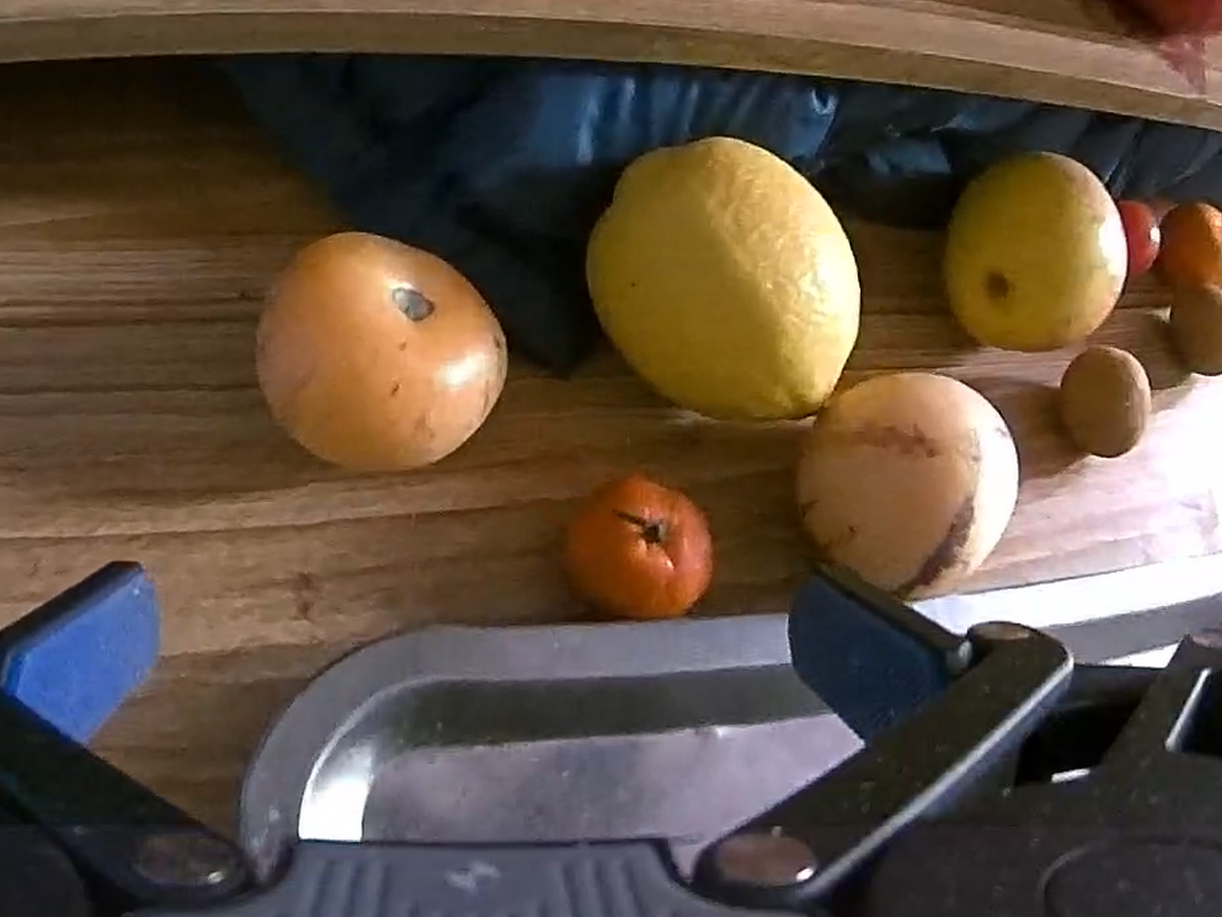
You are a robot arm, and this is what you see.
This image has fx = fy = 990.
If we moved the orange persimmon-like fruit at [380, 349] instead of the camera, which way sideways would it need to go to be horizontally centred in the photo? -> Right
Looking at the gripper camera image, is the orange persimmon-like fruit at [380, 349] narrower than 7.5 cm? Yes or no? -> Yes
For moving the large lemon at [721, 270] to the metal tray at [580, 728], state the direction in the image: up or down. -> Down
